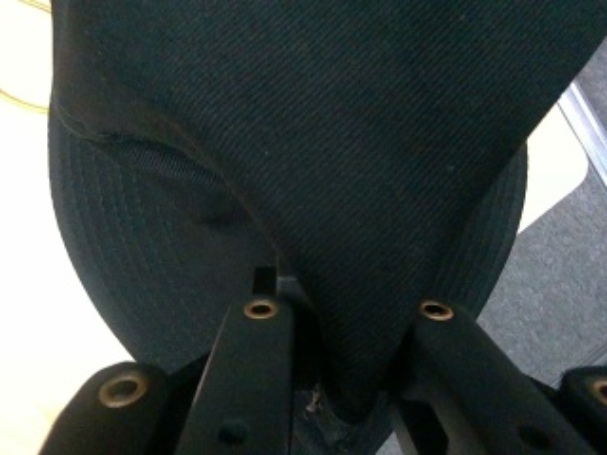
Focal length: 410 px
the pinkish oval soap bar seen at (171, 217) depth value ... not found
the point at (412, 110) depth from viewpoint ... 7.2cm
hat position in the image ... (327, 143)
viewer distance to the point at (289, 163) ... 7.4cm
